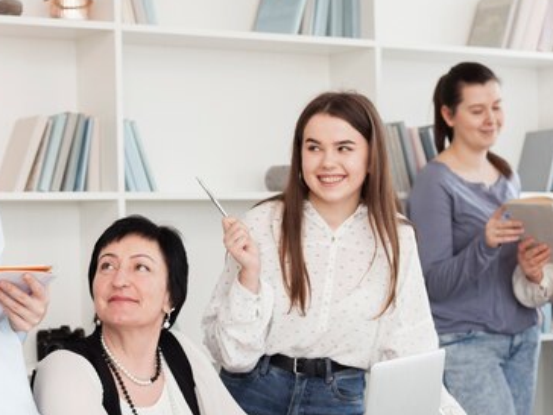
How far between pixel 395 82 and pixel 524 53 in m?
0.44

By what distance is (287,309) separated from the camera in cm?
294

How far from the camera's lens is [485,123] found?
396cm

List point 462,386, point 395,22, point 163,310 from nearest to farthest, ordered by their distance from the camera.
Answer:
point 163,310, point 462,386, point 395,22

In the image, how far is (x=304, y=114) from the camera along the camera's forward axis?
3068 millimetres

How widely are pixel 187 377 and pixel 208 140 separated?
63.4 inches

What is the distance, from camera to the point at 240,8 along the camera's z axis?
167 inches

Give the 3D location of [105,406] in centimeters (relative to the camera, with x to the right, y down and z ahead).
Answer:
(-31, 36, 243)

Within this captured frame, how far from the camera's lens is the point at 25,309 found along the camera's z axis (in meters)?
2.23

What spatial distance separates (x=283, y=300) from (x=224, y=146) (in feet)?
4.31

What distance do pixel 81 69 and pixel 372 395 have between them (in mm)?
2069

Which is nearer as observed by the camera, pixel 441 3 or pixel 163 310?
pixel 163 310

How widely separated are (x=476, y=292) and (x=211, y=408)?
4.76 feet

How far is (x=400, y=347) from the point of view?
2911mm

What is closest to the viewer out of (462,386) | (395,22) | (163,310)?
(163,310)

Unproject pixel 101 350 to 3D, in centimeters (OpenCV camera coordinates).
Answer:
(-33, 27, 251)

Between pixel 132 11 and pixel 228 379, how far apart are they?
126 centimetres

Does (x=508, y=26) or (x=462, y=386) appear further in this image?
(x=508, y=26)

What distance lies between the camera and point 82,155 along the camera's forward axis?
3.70m

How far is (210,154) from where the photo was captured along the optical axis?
4.16 metres

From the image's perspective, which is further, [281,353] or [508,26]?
[508,26]

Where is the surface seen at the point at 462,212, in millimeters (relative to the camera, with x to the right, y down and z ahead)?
(541, 13, 3899)

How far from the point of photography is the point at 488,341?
12.9ft
